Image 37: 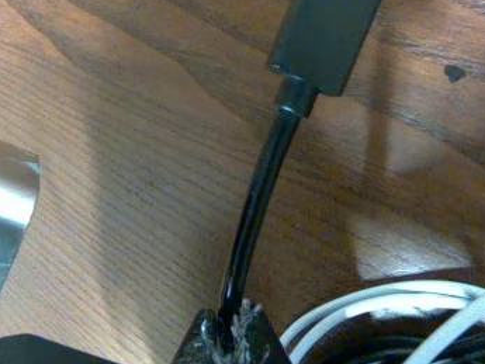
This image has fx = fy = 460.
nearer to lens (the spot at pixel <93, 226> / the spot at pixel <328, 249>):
the spot at pixel <328, 249>
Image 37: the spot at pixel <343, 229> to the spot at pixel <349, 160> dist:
1.8 cm
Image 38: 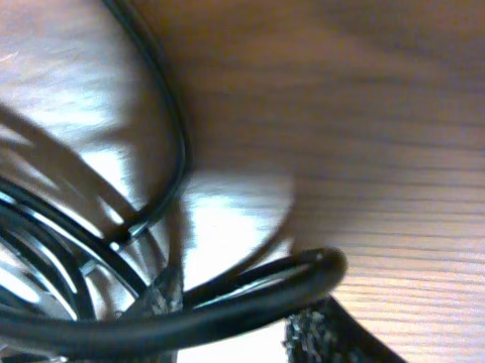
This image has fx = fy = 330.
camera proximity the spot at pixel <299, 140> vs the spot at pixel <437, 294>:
the spot at pixel <299, 140>
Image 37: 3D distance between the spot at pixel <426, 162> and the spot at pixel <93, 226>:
12.1 cm
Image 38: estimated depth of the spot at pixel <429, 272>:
10.1 cm
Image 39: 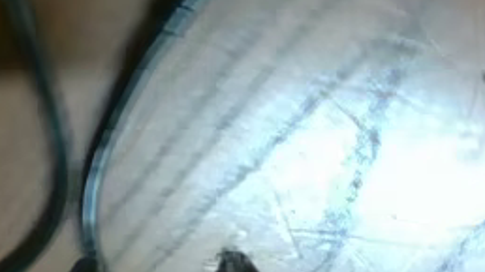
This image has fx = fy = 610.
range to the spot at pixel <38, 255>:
15.8 cm
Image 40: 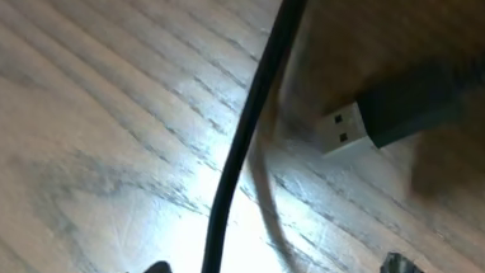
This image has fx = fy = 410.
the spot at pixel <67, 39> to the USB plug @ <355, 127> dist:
8.6 cm
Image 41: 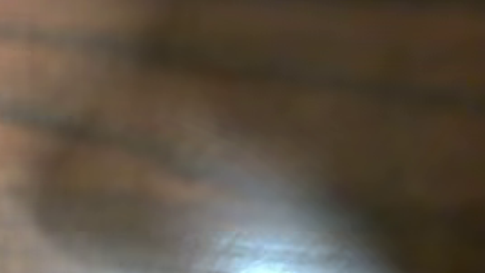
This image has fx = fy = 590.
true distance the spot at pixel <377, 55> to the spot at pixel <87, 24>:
5.3 cm
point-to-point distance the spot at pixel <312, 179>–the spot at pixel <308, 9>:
2.8 cm
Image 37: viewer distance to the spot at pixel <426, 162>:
10.4 cm
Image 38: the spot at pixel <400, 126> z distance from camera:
7.8 cm
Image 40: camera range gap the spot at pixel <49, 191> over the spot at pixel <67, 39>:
2.1 cm
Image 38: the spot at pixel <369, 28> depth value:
6.7 cm
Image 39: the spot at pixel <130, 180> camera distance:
15.6 cm
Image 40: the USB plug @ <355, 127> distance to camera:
10.2 cm
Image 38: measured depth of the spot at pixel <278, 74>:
7.0 cm
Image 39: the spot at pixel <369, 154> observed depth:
16.6 cm
